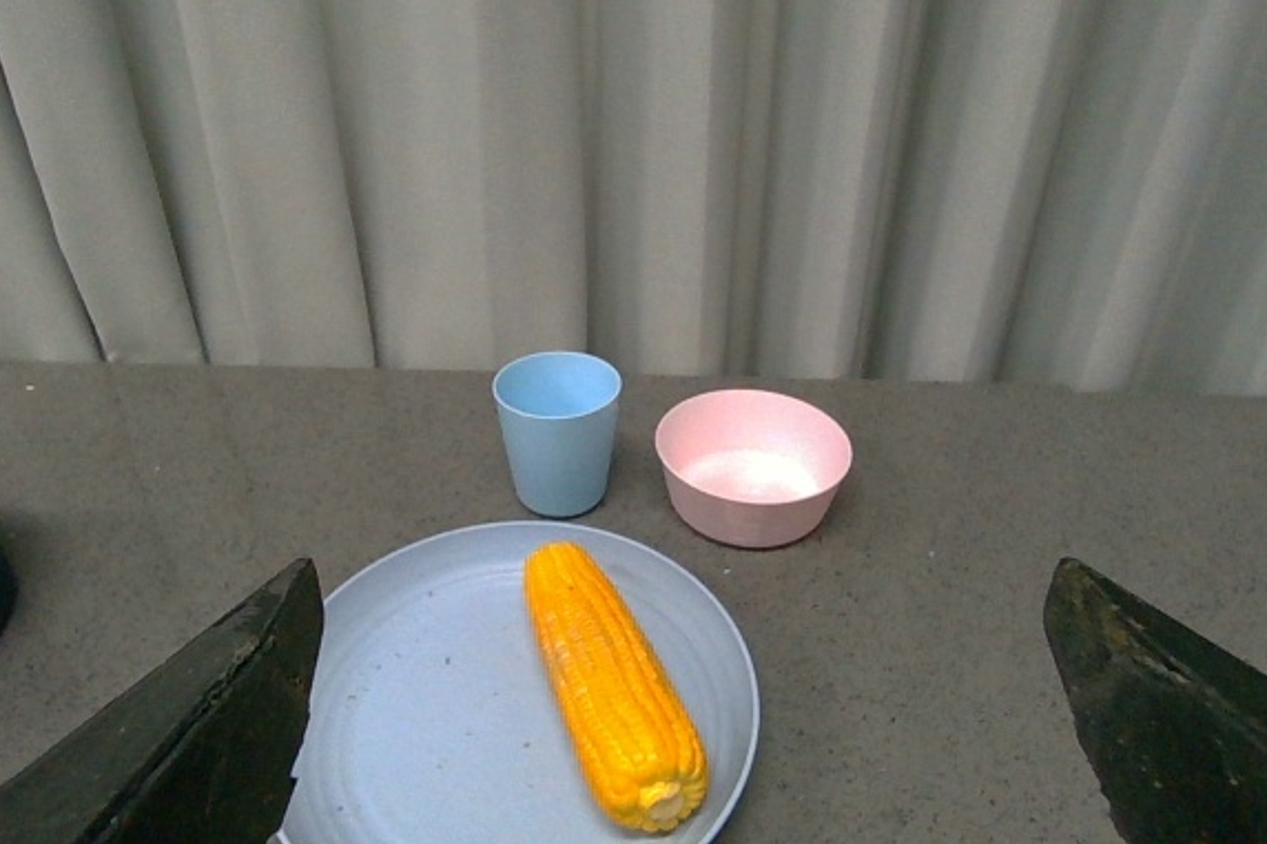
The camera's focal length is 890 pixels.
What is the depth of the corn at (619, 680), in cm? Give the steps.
Actual size ≈ 4.8 cm
Endpoints: (560, 710), (659, 661)
Size in the image = √((659 - 560)² + (710 - 661)²) = 110 px
Depth = focal length × actual size / size in the image = 890 × 4.8 / 110 = 38.8 cm
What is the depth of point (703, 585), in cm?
45.1
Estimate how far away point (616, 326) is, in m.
0.707
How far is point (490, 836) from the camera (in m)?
0.367
